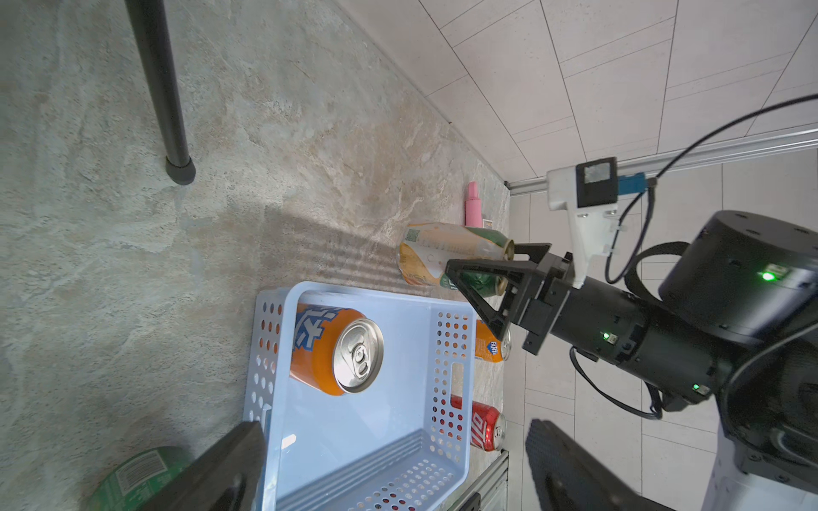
[request] I need the width of the orange can at pixel (339, 339). (Unit: centimetres) A rough figure will do.
[reply] approximately 7 cm
[request] Of the orange can at pixel (339, 339) and the light-blue basket at pixel (373, 449), which sits deeper in the scene?
[reply] the light-blue basket
